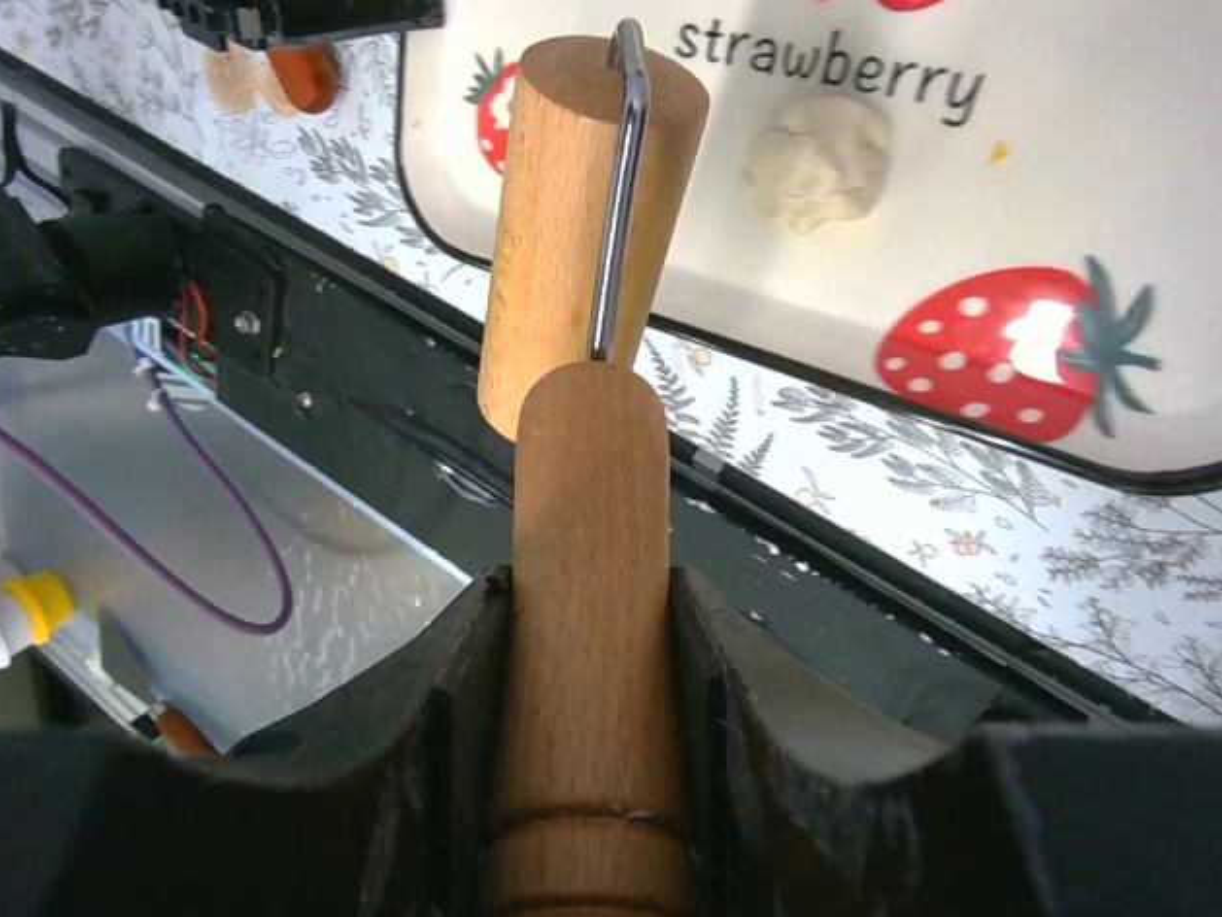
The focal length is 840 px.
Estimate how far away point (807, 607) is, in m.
0.37
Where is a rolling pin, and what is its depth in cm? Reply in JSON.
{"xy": [589, 869], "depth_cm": 10.2}
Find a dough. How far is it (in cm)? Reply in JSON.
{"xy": [818, 160], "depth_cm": 29.7}
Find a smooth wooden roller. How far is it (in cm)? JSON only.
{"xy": [566, 98], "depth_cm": 16.0}
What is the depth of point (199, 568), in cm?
63.9
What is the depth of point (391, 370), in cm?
45.0
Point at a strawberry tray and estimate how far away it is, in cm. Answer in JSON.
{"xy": [1110, 290], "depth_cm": 26.7}
